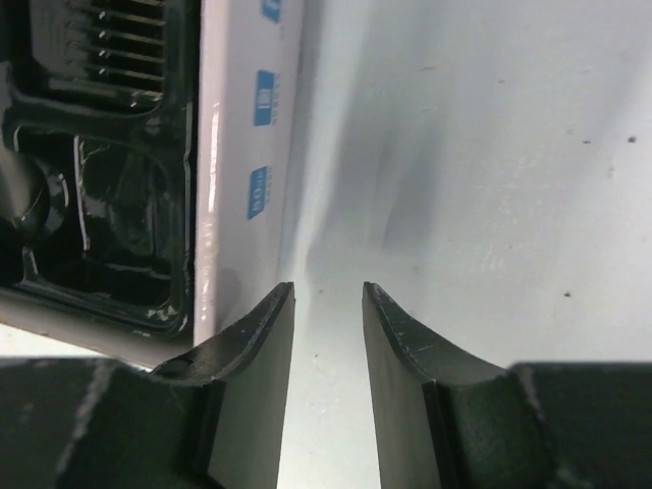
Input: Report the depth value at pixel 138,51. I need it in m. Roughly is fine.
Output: About 0.11 m.
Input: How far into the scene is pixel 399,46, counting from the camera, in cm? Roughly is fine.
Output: About 14 cm.
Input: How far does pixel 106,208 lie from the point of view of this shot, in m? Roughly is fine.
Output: About 0.14 m.
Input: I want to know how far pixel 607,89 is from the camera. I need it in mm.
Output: About 127 mm.
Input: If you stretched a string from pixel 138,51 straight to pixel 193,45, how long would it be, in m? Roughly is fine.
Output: About 0.02 m.
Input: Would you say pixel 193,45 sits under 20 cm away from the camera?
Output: Yes.
